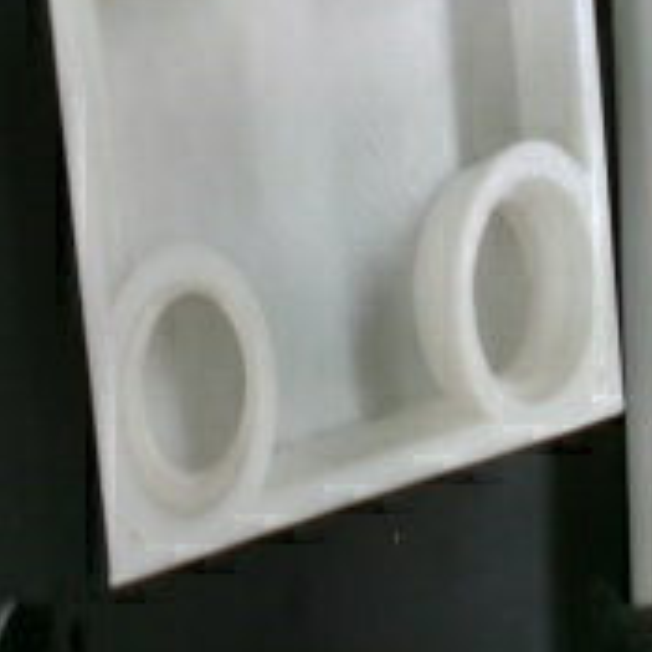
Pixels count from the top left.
I need the actual distance from pixel (575, 501) to pixel (277, 366), not the on-screen one. Answer in centimeters.

Roughly 7.8 cm in a straight line.

Please tell me the depth of pixel (277, 366) as seen from the camera. Answer in centimeters.

Maybe 13.8 cm.

Please give distance of pixel (419, 35) from pixel (549, 549). Answer in centimeters.

Straight line: 7.9 cm.

At what distance from the camera does pixel (560, 184) appear? Answer in centimeters.

Maybe 12.5 cm.

